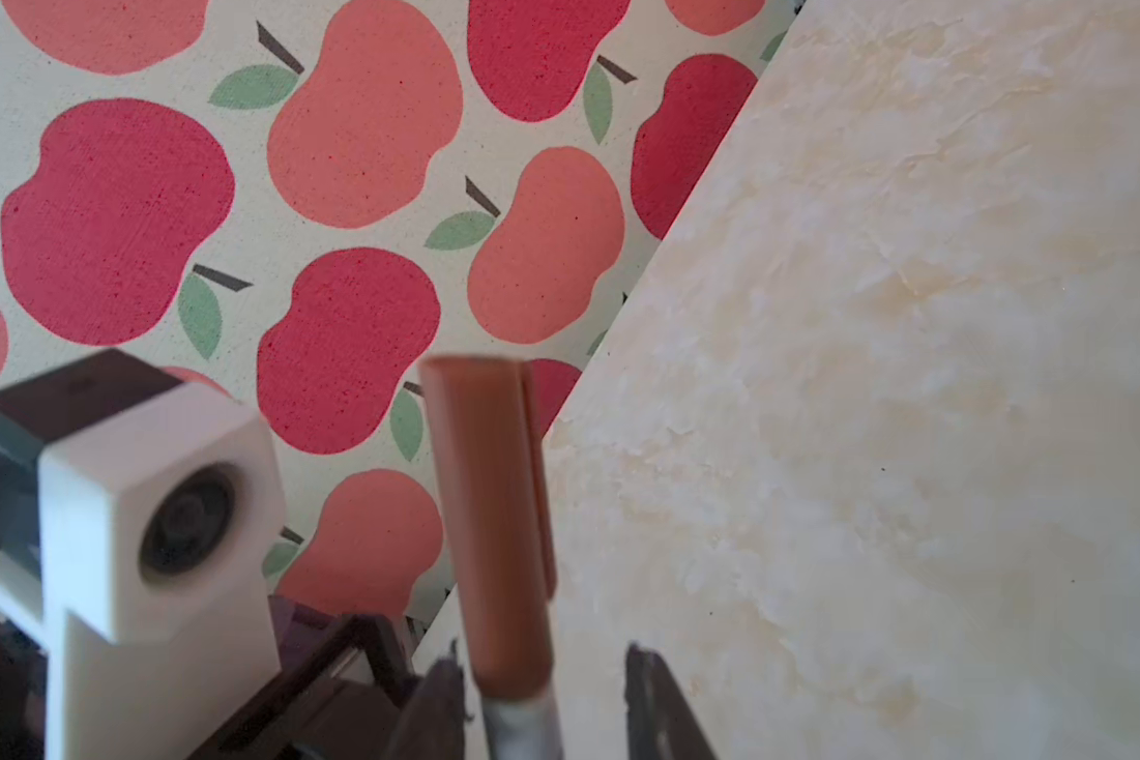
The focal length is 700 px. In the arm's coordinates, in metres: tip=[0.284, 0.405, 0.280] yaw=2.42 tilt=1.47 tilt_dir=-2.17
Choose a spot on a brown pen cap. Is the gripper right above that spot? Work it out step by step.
Brown pen cap: pixel (487, 464)
Spot straight below the gripper: (534, 690)
Offset right in the picture ≈ 0.022 m, after correcting for the viewing angle (in raw pixels, the point is left of the landing spot)
Offset up in the picture ≈ 0.008 m
Picture right, in the arm's axes = (cos(yaw), sin(yaw)) = (cos(2.42), sin(2.42)) = (-0.751, 0.661)
Picture up, in the arm's axes = (-sin(yaw), cos(yaw)) = (-0.661, -0.751)
Move = offset right · picture right + offset up · picture up = 0.022 · (-0.751, 0.661) + 0.008 · (-0.661, -0.751) = (-0.022, 0.009) m
New position = tip + move = (0.284, 0.405) + (-0.022, 0.009) = (0.262, 0.414) m
Distance to move = √((-0.022)² + 0.009²) = 0.024 m
Lined up (within 0.02 m)? 0.024 ≥ 0.02, so no
